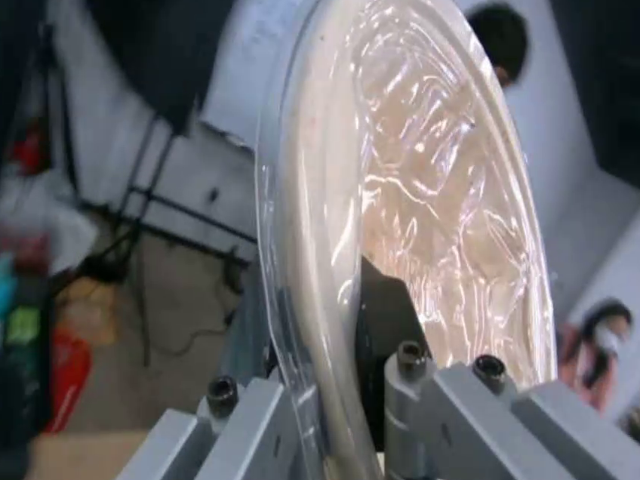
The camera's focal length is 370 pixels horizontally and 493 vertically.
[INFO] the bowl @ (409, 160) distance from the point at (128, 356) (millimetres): 1928
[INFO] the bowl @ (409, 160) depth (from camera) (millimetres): 184
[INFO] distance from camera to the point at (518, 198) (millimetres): 204
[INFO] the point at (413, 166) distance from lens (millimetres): 184
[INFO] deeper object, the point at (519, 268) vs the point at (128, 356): point at (128, 356)
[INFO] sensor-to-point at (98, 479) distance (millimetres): 477
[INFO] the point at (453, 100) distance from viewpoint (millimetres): 192
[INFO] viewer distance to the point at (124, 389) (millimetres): 1653
